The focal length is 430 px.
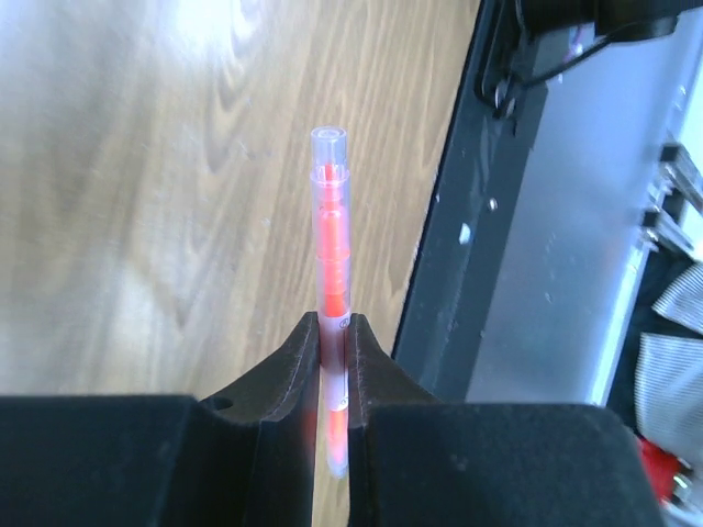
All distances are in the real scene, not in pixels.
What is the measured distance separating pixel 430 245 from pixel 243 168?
186 millimetres

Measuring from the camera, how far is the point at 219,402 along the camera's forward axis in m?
0.07

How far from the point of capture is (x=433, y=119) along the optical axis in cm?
35.0

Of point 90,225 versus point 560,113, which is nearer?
point 90,225

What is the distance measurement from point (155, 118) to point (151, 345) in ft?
0.40

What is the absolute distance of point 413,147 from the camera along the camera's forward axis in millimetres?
342

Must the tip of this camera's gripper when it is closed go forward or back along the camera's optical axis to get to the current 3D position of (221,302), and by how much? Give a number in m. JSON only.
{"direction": "forward", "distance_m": 0.113}

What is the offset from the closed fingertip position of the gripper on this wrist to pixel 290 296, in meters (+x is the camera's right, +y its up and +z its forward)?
(-0.037, 0.000, 0.145)

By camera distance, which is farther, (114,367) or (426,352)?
(426,352)

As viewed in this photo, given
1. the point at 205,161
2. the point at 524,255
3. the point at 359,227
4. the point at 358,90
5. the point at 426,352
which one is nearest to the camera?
the point at 205,161

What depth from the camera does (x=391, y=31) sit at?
305mm

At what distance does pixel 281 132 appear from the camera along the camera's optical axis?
266mm

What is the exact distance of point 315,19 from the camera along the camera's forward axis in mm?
265

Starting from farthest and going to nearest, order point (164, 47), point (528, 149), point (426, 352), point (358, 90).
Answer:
point (528, 149) → point (426, 352) → point (358, 90) → point (164, 47)

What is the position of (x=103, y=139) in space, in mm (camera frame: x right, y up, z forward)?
(-121, 62, 206)

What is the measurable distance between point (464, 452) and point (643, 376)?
1041 mm

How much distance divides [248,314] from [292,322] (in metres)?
0.04

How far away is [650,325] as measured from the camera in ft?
2.87

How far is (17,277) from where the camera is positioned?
7.68 inches

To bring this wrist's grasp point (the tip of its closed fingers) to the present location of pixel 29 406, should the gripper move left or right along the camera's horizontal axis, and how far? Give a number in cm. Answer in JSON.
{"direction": "left", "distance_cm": 1.9}

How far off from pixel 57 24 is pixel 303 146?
0.14 meters

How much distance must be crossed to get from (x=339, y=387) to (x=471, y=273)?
1.186 feet

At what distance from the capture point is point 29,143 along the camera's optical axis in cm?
18.8

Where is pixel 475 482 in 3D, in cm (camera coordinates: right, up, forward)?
(0.8, -1.5, 3.0)

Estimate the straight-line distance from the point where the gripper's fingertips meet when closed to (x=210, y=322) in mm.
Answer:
138

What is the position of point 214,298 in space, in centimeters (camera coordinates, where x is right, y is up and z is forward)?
(-8.4, -1.8, 25.9)

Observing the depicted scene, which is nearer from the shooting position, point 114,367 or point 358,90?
point 114,367
